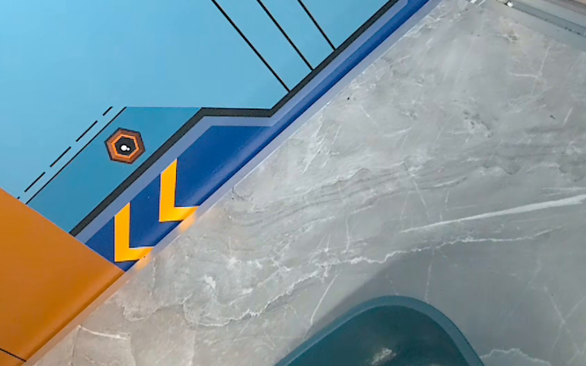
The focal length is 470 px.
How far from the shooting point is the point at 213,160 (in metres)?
0.594

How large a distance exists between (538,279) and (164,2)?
0.403 metres

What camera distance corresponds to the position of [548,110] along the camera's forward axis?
370 mm

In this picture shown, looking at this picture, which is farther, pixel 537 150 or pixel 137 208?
pixel 137 208

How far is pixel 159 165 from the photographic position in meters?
0.573

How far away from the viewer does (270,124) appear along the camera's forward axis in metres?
0.591

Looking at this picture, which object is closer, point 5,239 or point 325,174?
point 325,174

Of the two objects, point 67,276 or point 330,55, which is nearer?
point 330,55

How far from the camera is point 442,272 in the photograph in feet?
1.156

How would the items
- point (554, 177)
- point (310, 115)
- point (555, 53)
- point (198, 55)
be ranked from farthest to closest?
point (310, 115), point (198, 55), point (555, 53), point (554, 177)

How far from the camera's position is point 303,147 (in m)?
0.523

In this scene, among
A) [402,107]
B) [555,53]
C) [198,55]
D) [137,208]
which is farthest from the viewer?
[137,208]

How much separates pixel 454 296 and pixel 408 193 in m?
0.093

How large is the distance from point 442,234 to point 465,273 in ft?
0.113

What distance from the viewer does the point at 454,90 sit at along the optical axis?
1.437 feet

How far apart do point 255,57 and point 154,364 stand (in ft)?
1.072

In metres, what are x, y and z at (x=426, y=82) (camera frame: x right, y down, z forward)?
(0.128, -0.094, 0.464)

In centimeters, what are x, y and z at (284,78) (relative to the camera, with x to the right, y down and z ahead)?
(-1.3, -12.2, 56.3)

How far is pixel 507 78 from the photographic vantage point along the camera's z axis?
1.341 ft

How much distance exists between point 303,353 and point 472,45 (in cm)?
31.4

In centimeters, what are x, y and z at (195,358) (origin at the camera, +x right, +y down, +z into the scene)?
(-9.3, 15.1, 45.1)

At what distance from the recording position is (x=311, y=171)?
1.623 ft

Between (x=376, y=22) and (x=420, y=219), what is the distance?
0.893ft
